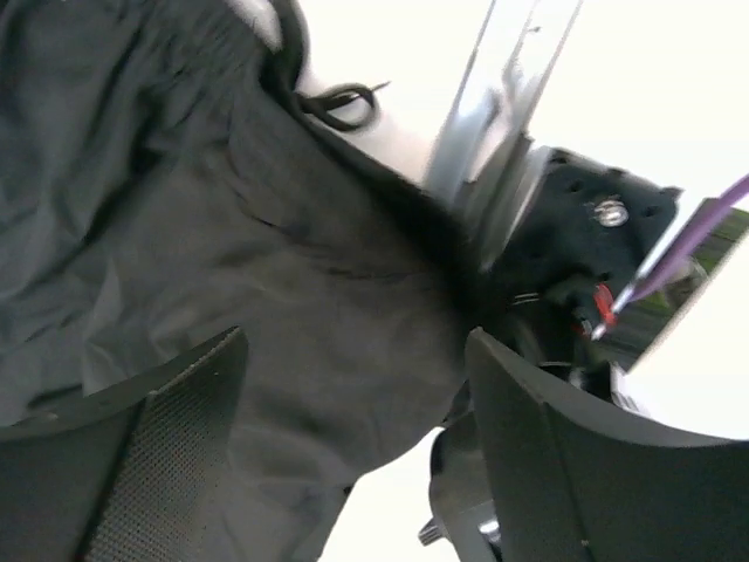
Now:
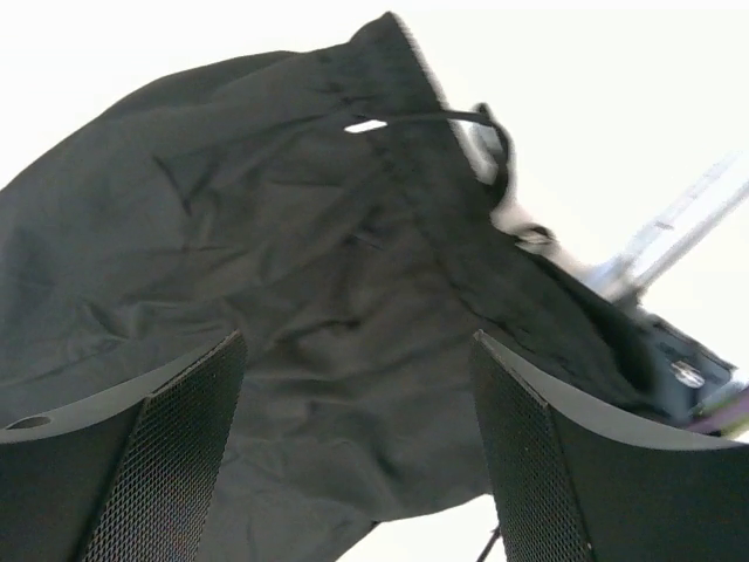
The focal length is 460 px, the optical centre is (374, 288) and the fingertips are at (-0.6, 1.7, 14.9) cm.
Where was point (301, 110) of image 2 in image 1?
out of view
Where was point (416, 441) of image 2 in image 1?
[332, 392]
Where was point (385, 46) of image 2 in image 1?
out of view
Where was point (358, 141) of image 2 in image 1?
[93, 13]
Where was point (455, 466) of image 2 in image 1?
[390, 404]
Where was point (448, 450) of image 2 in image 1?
[372, 386]
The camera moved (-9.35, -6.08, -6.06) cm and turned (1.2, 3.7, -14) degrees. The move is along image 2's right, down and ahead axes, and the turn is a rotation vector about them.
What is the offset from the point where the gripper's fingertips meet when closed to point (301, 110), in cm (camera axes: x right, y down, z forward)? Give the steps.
In image 1: out of view, so can't triangulate
Estimated depth ≈ 24.2 cm
Right of the camera = (x - centre x) · depth / focal length = (301 - 374) · 24.2 / 460 = -3.8 cm
Down from the camera = (y - centre y) · depth / focal length = (110 - 288) · 24.2 / 460 = -9.4 cm
Offset = (right, down, depth) - fingertips = (-3.8, -9.4, 24.2) - (-0.6, 1.7, 14.9) = (-3.2, -11.1, 9.3) cm
Between the fingers? no
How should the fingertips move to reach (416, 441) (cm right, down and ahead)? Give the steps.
In image 1: (332, 392)
Lens distortion: small
With the camera's turn undone = (332, 392) rotated by (-1.2, -3.7, 14) degrees = (276, 386)
Shift in x = 276 - 416 = -140 px
Pixels from centre = 276 - 374 = -98 px
Depth = (focal length · move right - pixels from centre · move ahead) / shift = (460 · (-9.35) - (-98) · (-6.06)) / (-140) = (-4301 - 593.88) / (-140) = -4894.88 / (-140) = 35.0 cm
Right of the camera = (x - centre x) · depth / focal length = (416 - 374) · 35.0 / 460 = 3.2 cm
Down from the camera = (y - centre y) · depth / focal length = (441 - 288) · 35.0 / 460 = 11.6 cm
Offset = (right, down, depth) - fingertips = (3.2, 11.6, 35.0) - (-0.6, 1.7, 14.9) = (3.8, 9.9, 20.1) cm
Between the fingers? no
